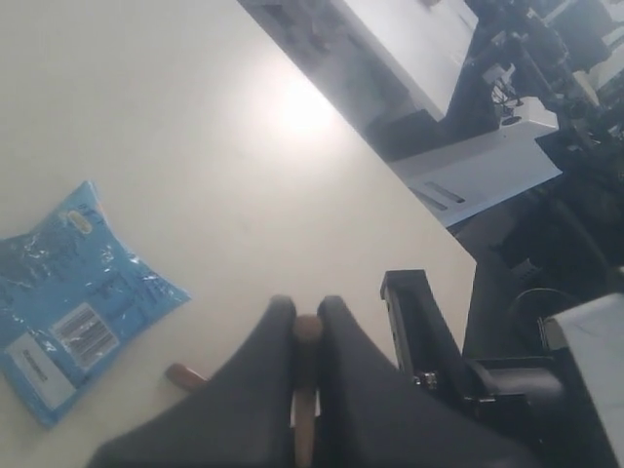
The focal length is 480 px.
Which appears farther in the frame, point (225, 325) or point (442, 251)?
point (442, 251)

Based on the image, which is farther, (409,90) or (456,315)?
(409,90)

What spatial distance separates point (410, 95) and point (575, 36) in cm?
77.6

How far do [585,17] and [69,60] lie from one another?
1.60m

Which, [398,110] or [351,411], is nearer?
[351,411]

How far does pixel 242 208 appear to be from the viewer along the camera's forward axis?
1.728 ft

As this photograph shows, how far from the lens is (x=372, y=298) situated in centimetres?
59.3

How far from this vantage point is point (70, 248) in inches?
13.31

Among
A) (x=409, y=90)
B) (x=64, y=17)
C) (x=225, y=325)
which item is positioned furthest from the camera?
(x=409, y=90)

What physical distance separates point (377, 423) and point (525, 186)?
1835 millimetres

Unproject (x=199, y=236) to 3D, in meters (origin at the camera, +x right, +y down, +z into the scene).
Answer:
(-0.109, 0.024, 0.468)

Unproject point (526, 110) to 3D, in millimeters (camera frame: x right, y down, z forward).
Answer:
(758, -357, 1697)

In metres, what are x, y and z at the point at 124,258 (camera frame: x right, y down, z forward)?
(-0.136, 0.034, 0.351)

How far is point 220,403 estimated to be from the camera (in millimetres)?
68

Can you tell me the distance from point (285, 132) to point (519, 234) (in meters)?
1.28

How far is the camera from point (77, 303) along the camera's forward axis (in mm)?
326

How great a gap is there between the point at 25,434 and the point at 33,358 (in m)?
0.04

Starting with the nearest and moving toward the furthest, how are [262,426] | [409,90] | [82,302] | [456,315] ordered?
[262,426]
[82,302]
[456,315]
[409,90]

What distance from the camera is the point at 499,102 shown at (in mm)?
1751

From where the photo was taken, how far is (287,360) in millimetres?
86

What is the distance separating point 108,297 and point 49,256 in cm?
4.8

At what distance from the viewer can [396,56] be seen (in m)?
1.12

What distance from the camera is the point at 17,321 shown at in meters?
0.31
